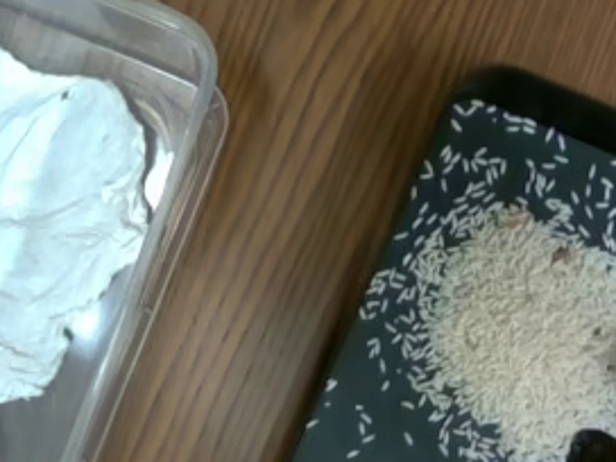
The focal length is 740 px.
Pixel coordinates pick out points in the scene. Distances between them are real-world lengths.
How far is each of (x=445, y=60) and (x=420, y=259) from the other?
0.322 feet

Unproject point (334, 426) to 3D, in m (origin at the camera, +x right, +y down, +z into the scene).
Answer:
(0.011, 0.096, 0.372)

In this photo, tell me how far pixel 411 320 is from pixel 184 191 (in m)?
0.127

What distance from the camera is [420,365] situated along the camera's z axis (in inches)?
14.63

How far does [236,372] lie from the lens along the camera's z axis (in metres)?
0.372

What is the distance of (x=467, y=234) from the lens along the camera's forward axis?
369 millimetres

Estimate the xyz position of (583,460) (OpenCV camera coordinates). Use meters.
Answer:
(0.033, 0.028, 0.097)

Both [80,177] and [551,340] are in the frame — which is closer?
[80,177]

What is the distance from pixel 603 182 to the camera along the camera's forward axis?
0.370 m

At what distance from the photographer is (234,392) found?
1.222 feet

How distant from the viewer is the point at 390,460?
374mm

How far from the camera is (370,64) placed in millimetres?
366

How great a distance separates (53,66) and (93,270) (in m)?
0.104

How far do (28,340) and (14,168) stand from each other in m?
0.085

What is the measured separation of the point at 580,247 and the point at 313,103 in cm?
14.5

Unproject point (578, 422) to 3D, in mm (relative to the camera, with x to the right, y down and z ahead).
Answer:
(127, 91, 376)

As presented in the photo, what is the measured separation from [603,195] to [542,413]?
0.354 ft

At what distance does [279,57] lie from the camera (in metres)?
0.364

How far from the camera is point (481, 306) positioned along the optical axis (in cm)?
37.1
